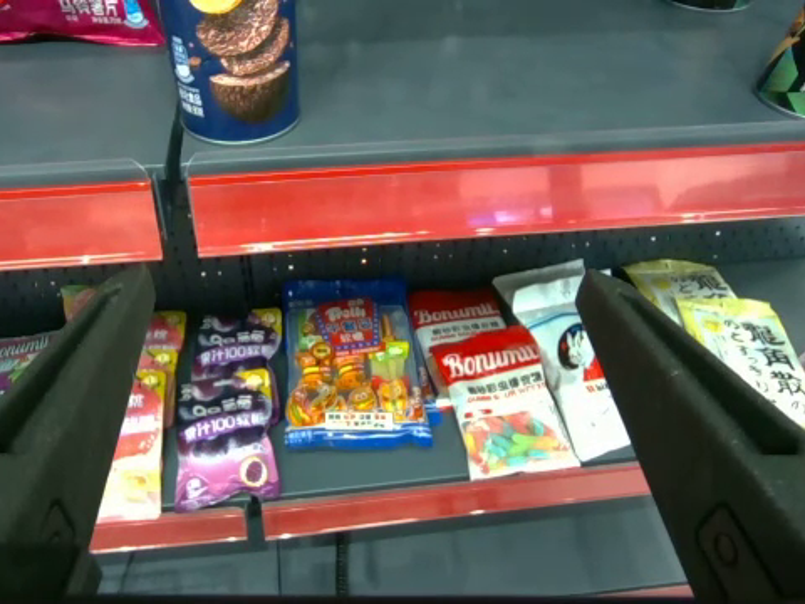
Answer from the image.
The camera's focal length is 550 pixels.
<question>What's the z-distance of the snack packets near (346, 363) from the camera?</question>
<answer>Approximately 0.657 metres.</answer>
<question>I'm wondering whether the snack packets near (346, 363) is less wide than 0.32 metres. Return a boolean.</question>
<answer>True</answer>
